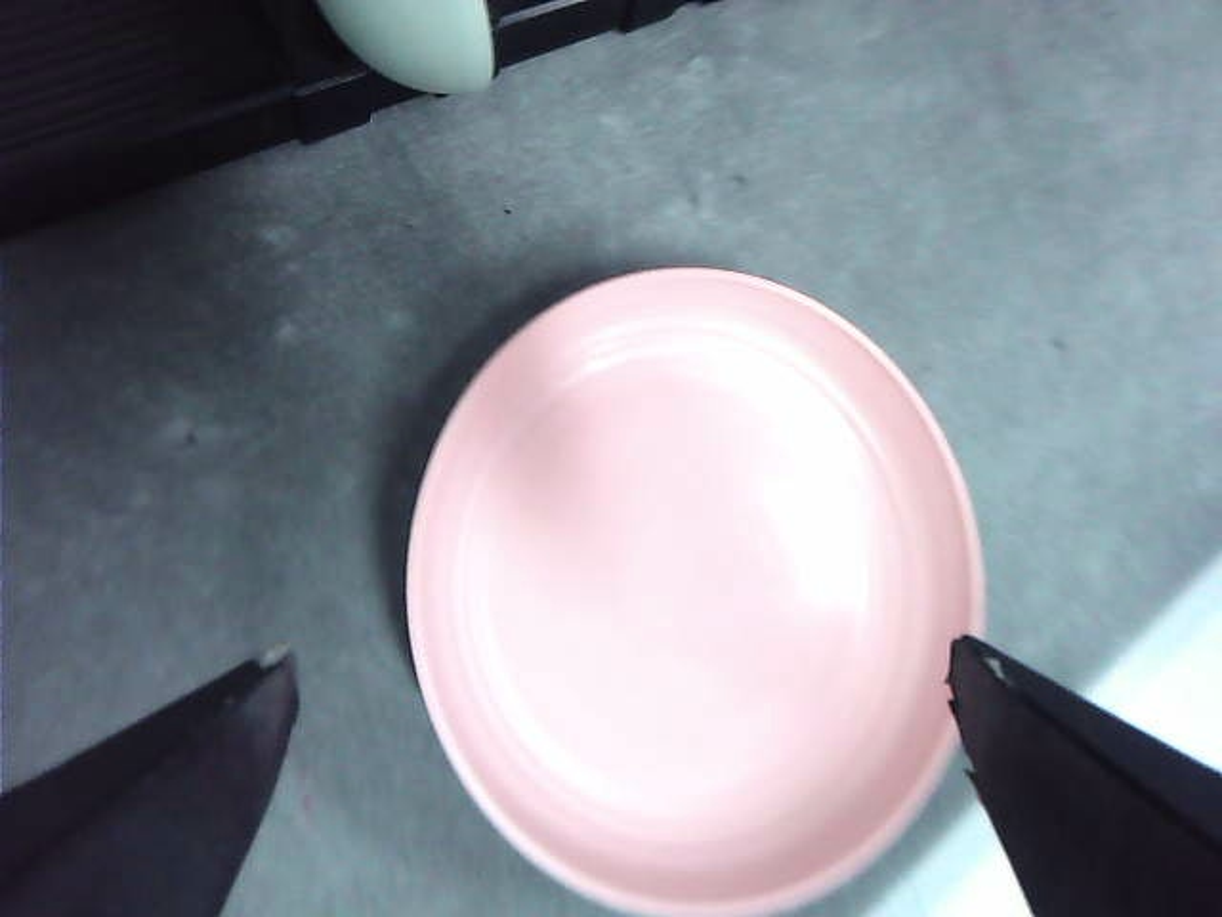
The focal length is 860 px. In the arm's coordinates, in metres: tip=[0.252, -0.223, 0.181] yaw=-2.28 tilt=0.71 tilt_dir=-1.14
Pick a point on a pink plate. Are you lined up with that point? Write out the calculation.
Pink plate: pixel (694, 564)
Going straight down, the gripper lands at: (465, 687)
Gap right in the image ≈ 0.078 m
Gap up in the image ≈ 0.041 m
Image right, in the arm's axes = (cos(yaw), sin(yaw)) = (cos(-2.28), sin(-2.28)) = (-0.651, -0.759)
Image up, in the arm's axes = (-sin(yaw), cos(yaw)) = (0.759, -0.651)
Move = gap right × image right + gap up × image up = 0.078 × (-0.651, -0.759) + 0.041 × (0.759, -0.651) = (-0.020, -0.086) m
Target = tip + move = (0.252, -0.223) + (-0.020, -0.086) = (0.232, -0.309) m
Length of the move = √((-0.020)² + (-0.086)²) = 0.088 m
Lined up (within 0.02 m)? 0.088 ≥ 0.02, so no
